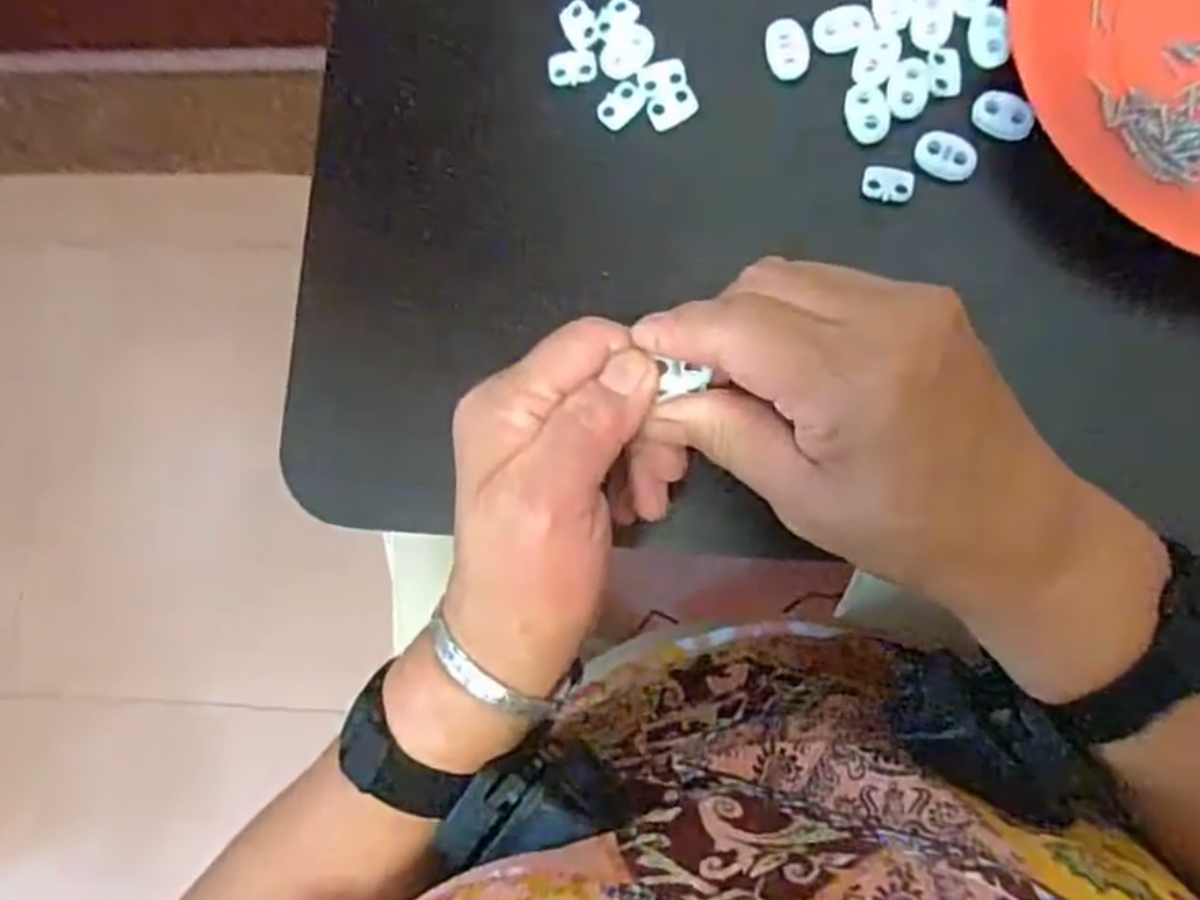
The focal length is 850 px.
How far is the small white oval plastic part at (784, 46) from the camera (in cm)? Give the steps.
Edges: (787, 17), (787, 83)
Physical span ~ 2.5 cm
Span in the image = 83 - 17 = 66 px
Distance from the camera = focal length * physical span / span in the image = 850 * 2.5 / 66 = 32.2 cm
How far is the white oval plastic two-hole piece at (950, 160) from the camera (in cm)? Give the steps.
Edges: (913, 157), (978, 157)
Physical span ~ 2.4 cm
Span in the image = 978 - 913 = 65 px
Distance from the camera = focal length * physical span / span in the image = 850 * 2.4 / 65 = 31.4 cm
